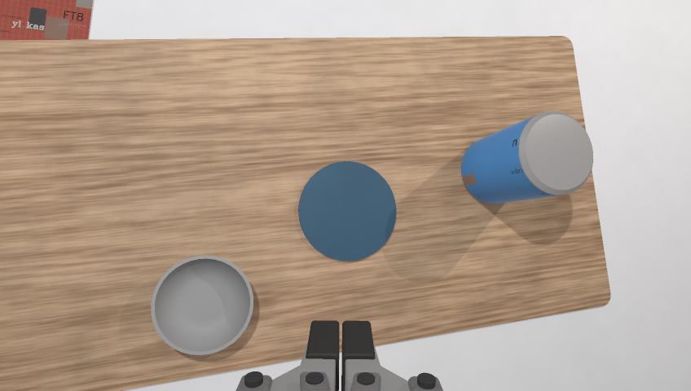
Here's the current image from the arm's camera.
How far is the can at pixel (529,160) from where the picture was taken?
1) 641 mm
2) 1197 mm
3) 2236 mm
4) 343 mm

4) 343 mm

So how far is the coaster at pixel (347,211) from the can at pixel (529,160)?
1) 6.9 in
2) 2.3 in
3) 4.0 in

1) 6.9 in

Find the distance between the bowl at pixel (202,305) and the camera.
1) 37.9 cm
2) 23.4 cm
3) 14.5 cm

1) 37.9 cm

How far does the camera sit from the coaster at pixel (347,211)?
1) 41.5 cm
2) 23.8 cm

1) 41.5 cm

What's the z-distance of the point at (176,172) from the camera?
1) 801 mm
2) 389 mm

2) 389 mm

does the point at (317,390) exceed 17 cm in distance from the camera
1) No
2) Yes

1) No

